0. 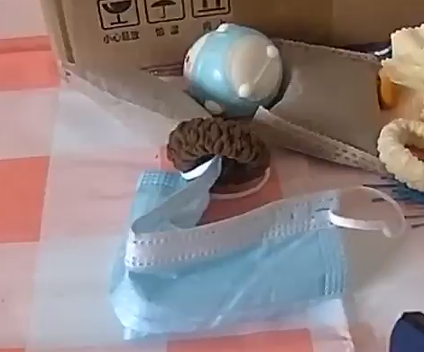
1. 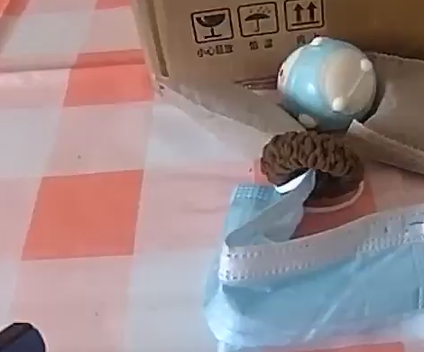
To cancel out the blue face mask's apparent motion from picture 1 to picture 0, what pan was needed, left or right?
left

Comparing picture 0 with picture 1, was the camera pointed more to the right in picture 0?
yes

